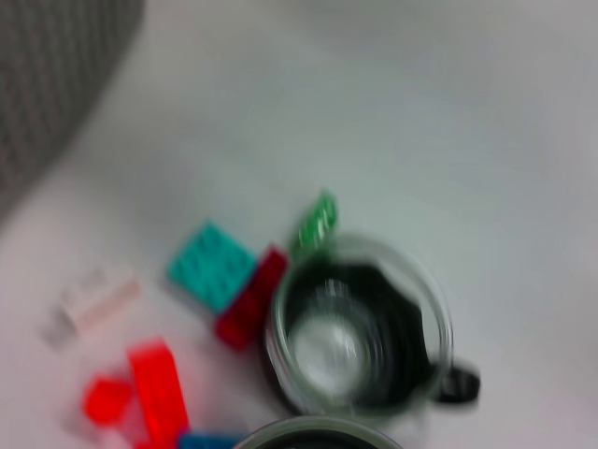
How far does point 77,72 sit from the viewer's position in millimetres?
241

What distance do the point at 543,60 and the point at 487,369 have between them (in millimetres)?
233

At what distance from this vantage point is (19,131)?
0.22 meters

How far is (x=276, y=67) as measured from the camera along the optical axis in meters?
0.34

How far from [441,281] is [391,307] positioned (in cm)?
5.4

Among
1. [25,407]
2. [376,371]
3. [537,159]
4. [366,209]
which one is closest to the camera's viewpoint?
[25,407]

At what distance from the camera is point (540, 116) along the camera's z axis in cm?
37.5

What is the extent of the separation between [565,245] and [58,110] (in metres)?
0.28

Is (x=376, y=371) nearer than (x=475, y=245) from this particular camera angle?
Yes

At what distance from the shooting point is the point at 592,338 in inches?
12.11

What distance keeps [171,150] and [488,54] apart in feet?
0.75

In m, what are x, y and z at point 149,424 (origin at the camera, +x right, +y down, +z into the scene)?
(-0.057, 0.078, 0.228)

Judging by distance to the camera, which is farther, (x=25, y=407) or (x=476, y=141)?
(x=476, y=141)

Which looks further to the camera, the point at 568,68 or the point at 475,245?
the point at 568,68

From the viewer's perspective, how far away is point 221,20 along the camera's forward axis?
1.130 ft

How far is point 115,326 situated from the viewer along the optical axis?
0.25 meters

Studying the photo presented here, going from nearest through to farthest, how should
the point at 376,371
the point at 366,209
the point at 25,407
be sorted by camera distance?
the point at 25,407 → the point at 376,371 → the point at 366,209

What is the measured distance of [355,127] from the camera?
333mm

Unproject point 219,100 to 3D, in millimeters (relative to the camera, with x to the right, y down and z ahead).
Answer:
(-41, -72, 318)

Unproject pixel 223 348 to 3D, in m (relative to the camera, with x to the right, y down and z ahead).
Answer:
(-0.031, 0.054, 0.258)

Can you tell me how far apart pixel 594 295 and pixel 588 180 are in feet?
0.26

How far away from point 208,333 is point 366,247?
0.09m

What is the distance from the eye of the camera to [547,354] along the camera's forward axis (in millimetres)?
297
